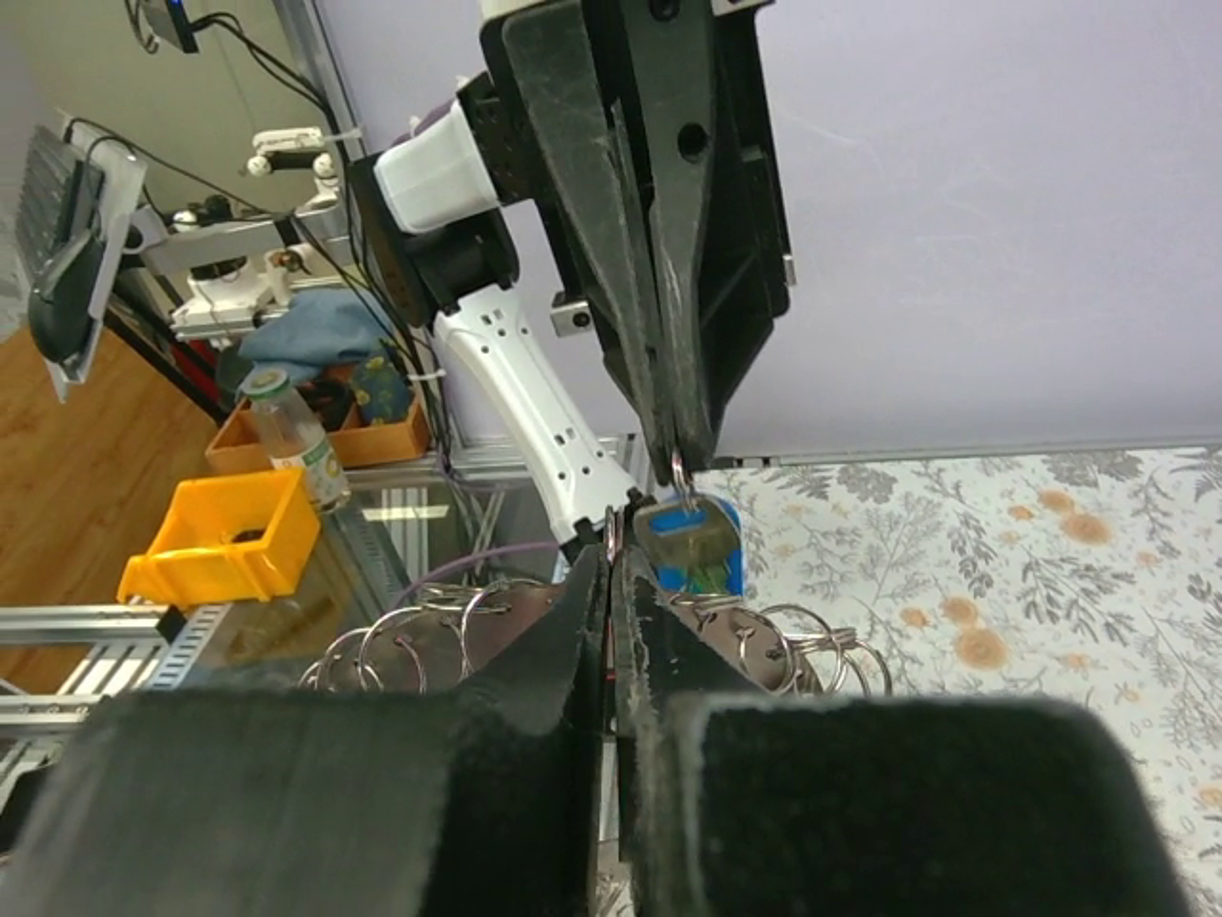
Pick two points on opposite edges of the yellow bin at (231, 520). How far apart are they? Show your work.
Actual size ≈ 16.9 cm
Edges: (154, 541), (318, 532)
Size in the image = √((318 - 154)² + (541 - 532)²) = 164 px
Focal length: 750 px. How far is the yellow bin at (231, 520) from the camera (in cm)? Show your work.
Distance = focal length × actual size / size in the image = 750 × 16.9 / 164 = 77.3 cm
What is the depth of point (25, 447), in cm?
177.2
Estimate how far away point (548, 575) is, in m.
0.733
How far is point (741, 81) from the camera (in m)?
0.209
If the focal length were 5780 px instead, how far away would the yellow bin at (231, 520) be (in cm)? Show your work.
Distance = focal length × actual size / size in the image = 5780 × 16.9 / 164 = 595.6 cm
